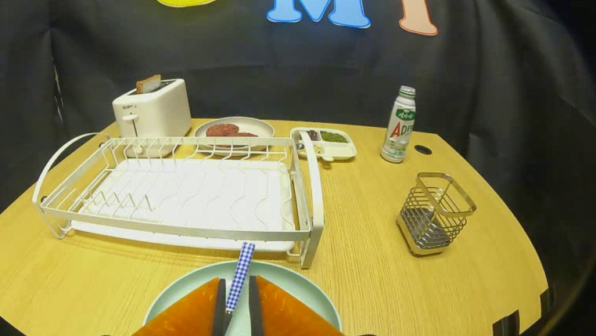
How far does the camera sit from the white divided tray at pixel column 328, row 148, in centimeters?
About 59.7 centimeters
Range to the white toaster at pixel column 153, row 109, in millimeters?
About 443 millimeters
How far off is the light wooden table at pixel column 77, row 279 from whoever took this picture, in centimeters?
About 20.5 centimeters
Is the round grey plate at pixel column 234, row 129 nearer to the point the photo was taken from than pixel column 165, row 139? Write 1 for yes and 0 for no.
0
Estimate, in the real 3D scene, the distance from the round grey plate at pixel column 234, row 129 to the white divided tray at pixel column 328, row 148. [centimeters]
About 25.1 centimeters
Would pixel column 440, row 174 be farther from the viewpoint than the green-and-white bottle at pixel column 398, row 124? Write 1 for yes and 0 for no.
0
